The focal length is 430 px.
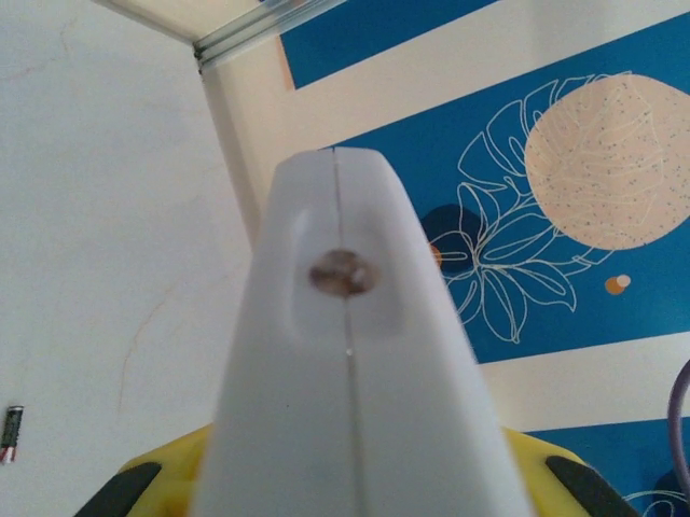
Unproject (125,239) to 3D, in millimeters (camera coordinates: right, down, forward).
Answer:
(-253, -21, 485)

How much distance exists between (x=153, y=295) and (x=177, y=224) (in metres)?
0.111

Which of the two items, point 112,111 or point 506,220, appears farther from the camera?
point 506,220

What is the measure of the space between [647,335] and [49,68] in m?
0.825

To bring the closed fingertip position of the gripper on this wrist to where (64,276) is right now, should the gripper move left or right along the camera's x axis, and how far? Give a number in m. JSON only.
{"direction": "left", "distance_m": 0.275}

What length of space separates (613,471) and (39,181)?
0.846m

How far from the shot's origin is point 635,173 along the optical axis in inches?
22.76

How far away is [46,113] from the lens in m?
0.434

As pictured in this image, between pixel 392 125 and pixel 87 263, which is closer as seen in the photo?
pixel 87 263

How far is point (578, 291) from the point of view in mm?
623

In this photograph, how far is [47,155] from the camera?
424 mm

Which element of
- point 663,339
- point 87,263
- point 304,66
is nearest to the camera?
point 87,263

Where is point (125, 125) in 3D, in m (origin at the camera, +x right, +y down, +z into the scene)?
(-0.275, -0.166, 0.525)

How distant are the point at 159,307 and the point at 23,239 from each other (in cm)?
16.1

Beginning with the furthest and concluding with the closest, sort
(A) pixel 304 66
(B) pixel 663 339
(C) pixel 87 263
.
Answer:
1. (A) pixel 304 66
2. (B) pixel 663 339
3. (C) pixel 87 263

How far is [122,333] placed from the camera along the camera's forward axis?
452mm

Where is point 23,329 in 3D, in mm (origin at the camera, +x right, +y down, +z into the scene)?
(-281, 62, 365)

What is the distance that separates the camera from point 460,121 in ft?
2.124

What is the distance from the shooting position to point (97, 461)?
39.4 cm

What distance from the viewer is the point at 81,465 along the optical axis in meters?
0.380

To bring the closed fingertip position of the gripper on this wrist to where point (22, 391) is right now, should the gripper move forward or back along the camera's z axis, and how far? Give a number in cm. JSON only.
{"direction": "forward", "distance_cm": 25.9}

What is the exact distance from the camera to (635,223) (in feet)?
1.922

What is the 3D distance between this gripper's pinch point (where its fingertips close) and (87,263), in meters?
0.435

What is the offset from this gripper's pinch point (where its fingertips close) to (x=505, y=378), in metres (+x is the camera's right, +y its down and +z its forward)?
(0.254, 0.159, 0.584)

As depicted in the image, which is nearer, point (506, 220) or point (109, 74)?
point (109, 74)

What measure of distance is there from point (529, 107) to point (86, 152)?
0.583 metres

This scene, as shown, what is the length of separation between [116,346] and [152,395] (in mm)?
69
